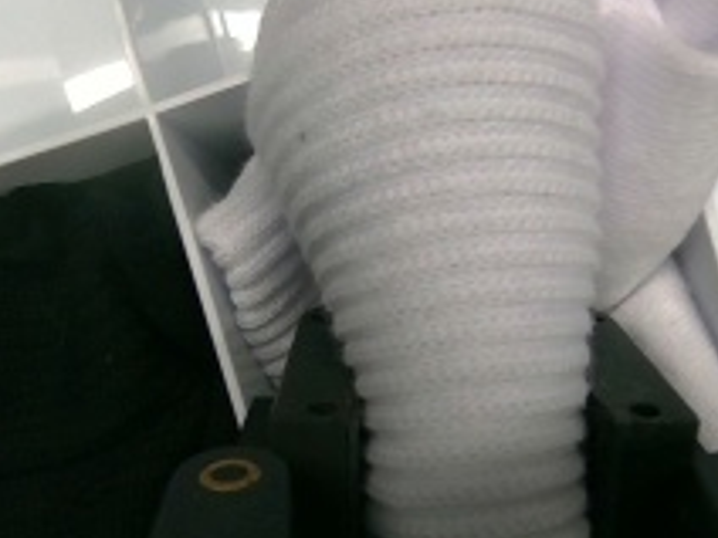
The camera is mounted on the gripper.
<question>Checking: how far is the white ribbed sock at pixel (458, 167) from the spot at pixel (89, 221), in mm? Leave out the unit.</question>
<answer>59</answer>
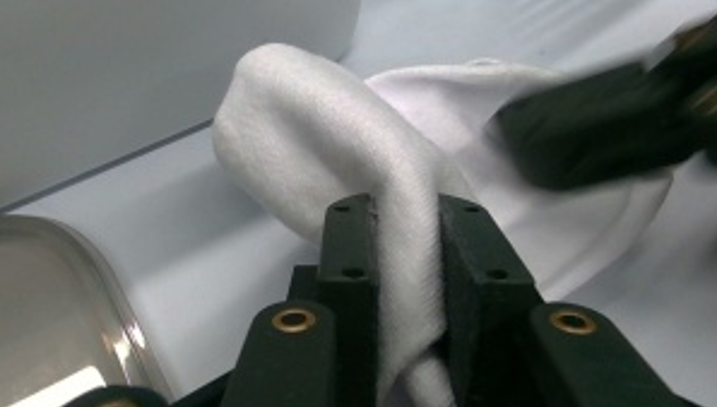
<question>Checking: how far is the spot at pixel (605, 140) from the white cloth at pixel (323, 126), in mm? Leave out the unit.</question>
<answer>66</answer>
